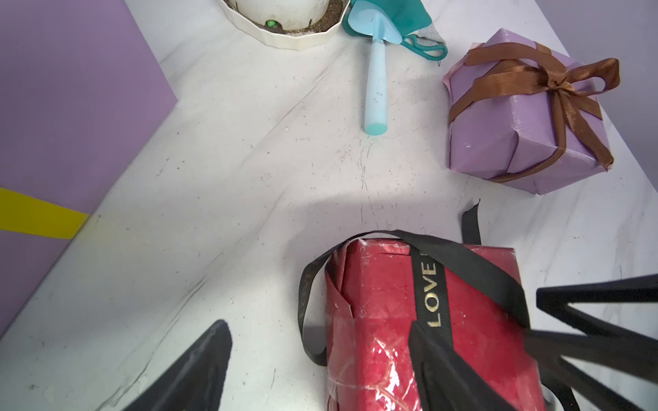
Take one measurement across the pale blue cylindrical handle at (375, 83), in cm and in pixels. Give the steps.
Physical size ≈ 11.1 cm
Edges: (375, 39), (375, 135)
Size in pixels = 135 − 39 = 96 px
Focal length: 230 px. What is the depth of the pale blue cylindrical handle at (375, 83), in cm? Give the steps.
Distance from the camera = focal length × physical size / size in pixels = 230 × 11.1 / 96 = 26.6 cm
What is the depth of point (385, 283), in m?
0.150
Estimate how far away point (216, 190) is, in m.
0.216
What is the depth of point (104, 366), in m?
0.167
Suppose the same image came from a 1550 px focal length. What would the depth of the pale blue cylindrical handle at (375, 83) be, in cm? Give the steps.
Distance from the camera = focal length × physical size / size in pixels = 1550 × 11.1 / 96 = 179.2 cm
